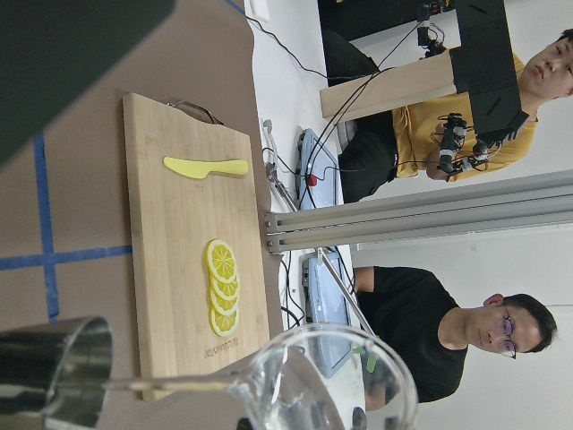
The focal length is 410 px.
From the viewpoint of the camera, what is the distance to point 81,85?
63mm

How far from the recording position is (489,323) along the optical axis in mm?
1321

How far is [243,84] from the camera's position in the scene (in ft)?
2.30

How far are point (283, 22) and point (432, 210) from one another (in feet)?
2.64

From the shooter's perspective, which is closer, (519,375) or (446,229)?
(446,229)

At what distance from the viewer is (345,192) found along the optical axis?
1.47m

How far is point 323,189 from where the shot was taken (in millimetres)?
1159

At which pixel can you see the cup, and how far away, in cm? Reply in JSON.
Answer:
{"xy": [54, 367], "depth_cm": 11.8}

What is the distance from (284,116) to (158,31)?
1.825 feet

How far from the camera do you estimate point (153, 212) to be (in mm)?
457

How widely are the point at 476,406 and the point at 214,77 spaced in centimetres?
245.1

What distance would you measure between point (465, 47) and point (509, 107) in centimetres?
20.9

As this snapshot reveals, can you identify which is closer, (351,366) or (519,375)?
(351,366)

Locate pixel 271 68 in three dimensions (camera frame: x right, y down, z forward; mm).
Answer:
(-40, -365, 1042)

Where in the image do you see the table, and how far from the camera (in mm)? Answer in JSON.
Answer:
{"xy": [345, 387], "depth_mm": 203}

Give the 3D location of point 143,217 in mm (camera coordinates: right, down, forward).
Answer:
(-154, 4, 444)

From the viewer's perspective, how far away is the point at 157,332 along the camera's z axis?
1.439 feet

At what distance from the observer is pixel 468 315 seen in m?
1.40

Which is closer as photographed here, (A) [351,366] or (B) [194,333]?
(A) [351,366]
